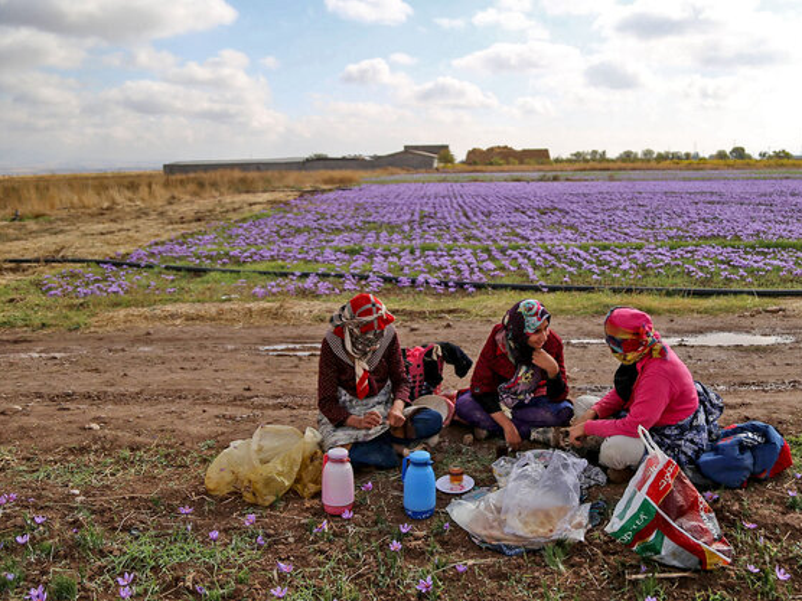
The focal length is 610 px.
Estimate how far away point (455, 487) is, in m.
3.75
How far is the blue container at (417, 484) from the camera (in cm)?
345.1
